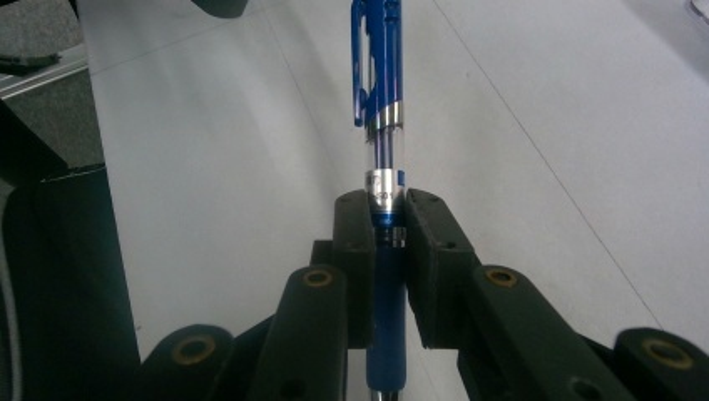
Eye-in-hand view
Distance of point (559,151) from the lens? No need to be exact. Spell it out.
one hundred seventy-one millimetres
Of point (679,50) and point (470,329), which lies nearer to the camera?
point (470,329)
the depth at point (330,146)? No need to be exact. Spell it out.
one hundred eighty-one millimetres
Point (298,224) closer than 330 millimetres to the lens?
yes
